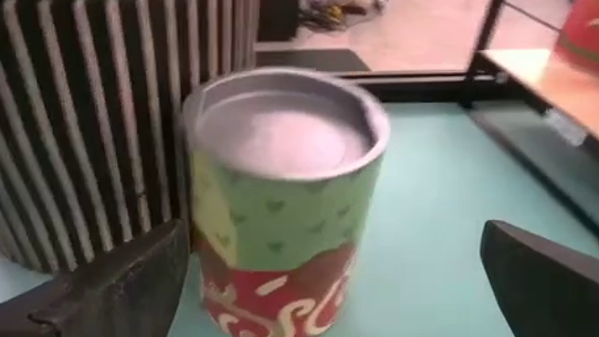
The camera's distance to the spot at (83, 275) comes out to 7cm.
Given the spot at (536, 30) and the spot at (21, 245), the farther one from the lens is the spot at (536, 30).
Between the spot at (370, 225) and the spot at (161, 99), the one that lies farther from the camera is the spot at (370, 225).
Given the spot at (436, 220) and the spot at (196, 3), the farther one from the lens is the spot at (436, 220).
